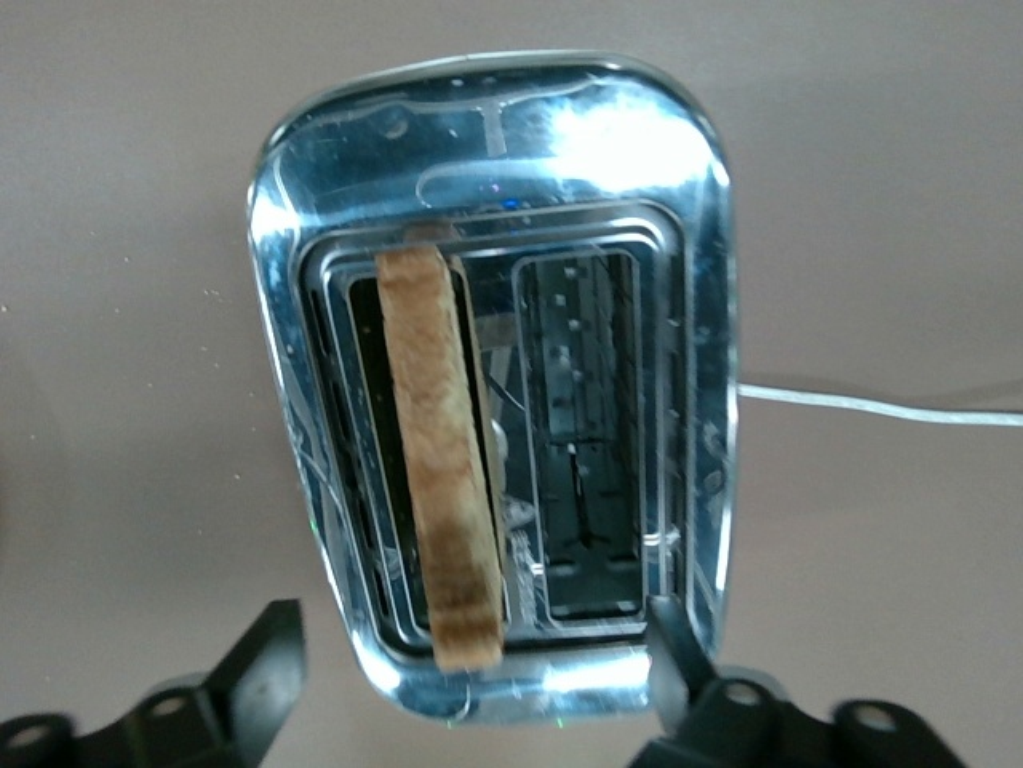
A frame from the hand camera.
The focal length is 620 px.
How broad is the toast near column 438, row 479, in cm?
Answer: 2.0 cm
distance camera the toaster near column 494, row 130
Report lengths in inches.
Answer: 6.8 in
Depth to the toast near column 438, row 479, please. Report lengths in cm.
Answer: 16.9 cm
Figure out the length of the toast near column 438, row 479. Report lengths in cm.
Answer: 12.2 cm
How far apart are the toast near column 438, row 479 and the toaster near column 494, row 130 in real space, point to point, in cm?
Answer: 9.8 cm
